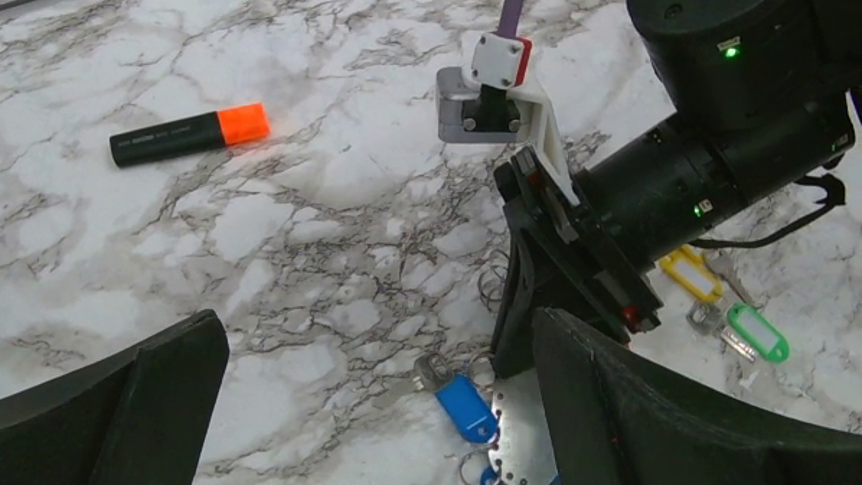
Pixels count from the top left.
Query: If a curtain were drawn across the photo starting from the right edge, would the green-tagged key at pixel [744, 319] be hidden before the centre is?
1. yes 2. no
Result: 1. yes
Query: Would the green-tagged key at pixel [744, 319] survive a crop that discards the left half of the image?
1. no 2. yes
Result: 2. yes
